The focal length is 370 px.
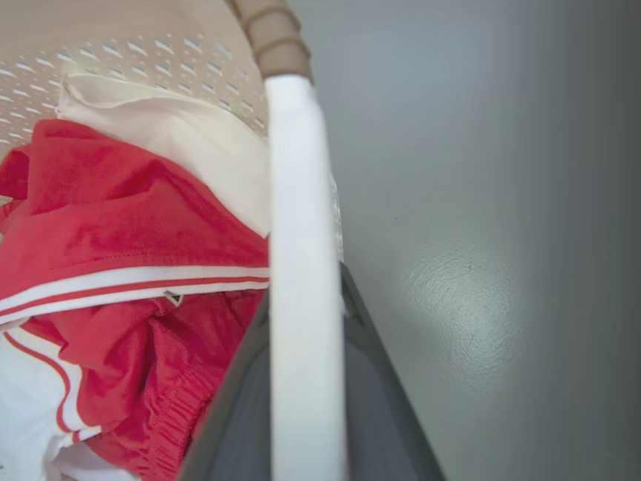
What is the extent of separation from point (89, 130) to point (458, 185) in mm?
199

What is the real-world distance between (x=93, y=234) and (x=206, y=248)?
0.154ft

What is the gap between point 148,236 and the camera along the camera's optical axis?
5.89 inches

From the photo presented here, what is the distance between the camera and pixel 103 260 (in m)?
0.140

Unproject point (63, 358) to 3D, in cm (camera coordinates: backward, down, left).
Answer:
(-14.6, 5.1, 11.2)

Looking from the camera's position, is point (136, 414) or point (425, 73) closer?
point (136, 414)

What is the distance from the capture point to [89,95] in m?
0.168

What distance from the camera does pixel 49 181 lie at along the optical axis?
16.0cm

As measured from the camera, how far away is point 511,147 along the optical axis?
20.6 cm

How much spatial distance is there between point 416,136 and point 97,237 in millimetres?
176

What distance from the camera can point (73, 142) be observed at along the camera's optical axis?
16.4cm

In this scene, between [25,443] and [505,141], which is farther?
[505,141]

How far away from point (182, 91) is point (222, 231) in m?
0.075

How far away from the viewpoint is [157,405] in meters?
0.141

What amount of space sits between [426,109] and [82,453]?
0.256 m

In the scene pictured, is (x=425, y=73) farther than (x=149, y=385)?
Yes

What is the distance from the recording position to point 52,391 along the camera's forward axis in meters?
0.156

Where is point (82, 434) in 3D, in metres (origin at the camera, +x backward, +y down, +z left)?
(-0.150, 0.087, 0.106)

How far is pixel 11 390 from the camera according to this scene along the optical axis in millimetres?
164

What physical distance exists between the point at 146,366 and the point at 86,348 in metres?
0.025

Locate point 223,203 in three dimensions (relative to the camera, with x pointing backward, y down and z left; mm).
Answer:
(-175, -18, 48)
